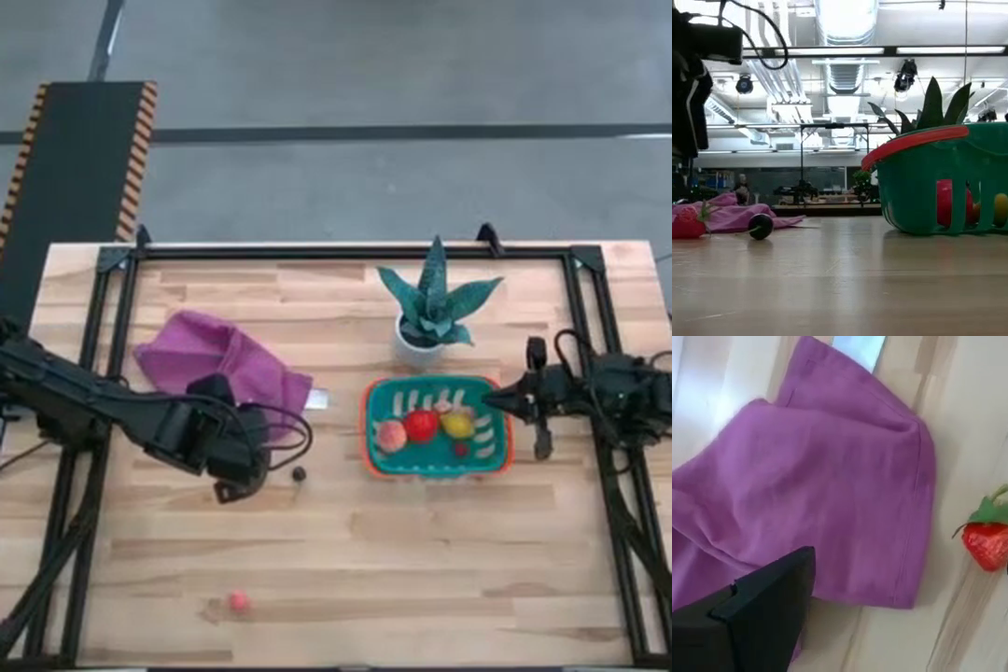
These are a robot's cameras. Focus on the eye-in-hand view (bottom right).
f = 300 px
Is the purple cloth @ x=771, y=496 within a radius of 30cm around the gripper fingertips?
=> Yes.
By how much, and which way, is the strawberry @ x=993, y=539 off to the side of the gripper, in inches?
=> Right 2.0in.
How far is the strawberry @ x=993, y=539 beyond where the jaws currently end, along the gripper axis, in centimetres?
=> 6.2cm.
